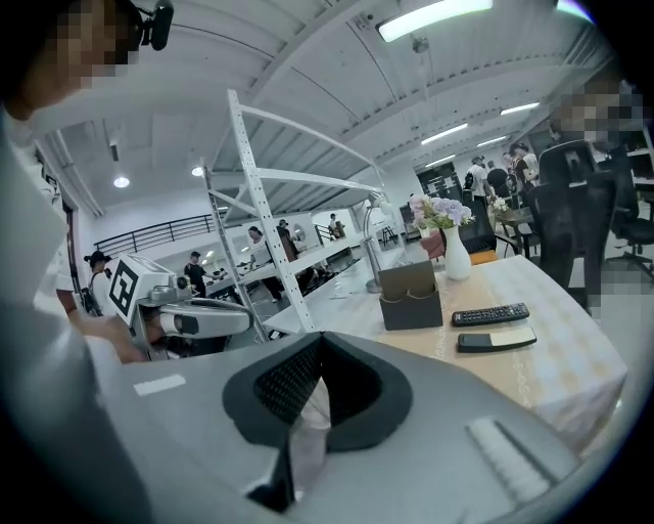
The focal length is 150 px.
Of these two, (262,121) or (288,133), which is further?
(288,133)

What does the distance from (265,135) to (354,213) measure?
179.3 cm

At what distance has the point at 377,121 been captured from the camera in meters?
2.112

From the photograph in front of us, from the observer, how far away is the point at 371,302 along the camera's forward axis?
24.48 inches

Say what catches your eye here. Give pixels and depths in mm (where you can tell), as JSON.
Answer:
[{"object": "black remote", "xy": [491, 314]}, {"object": "holder", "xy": [412, 300], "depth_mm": 368}]

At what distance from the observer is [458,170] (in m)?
4.104

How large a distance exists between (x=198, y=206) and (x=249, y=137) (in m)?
4.698

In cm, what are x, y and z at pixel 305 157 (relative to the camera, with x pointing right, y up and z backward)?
(-17.6, 92.5, -128.3)

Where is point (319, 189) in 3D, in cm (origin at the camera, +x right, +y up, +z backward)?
(-3.6, 51.1, -112.0)

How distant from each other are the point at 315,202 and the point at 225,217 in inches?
32.32

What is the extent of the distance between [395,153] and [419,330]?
15.971 ft

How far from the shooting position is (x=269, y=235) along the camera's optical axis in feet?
1.834

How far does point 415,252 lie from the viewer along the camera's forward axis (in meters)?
3.671

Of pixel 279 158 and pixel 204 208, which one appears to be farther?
pixel 204 208

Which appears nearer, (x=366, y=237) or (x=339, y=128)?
(x=366, y=237)

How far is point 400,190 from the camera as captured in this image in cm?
482.2

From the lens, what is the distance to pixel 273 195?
2.963ft

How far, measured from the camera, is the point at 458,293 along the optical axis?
41.3cm
